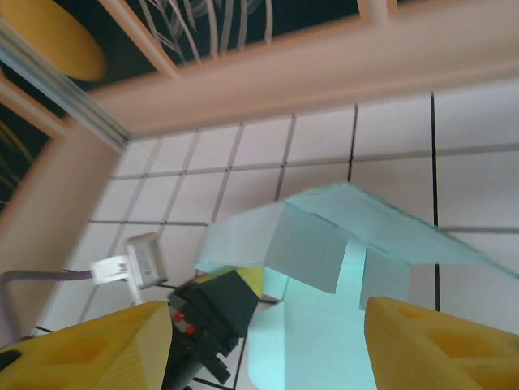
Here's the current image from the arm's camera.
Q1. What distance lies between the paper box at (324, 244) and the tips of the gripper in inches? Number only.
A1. 3.7

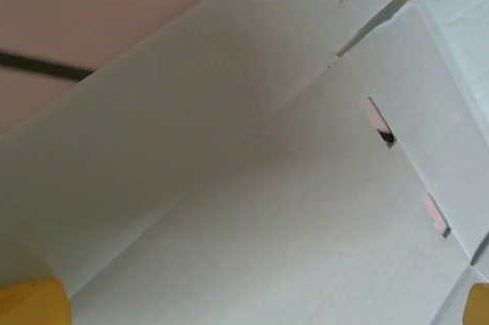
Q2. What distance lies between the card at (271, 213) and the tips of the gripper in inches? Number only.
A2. 1.4

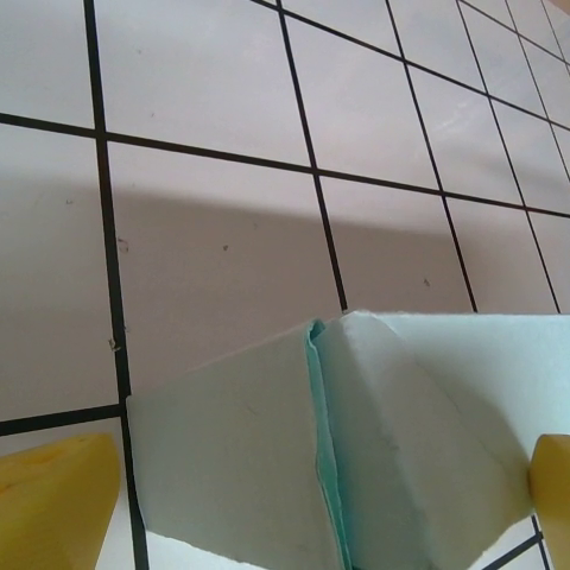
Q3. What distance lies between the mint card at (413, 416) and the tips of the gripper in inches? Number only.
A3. 1.0

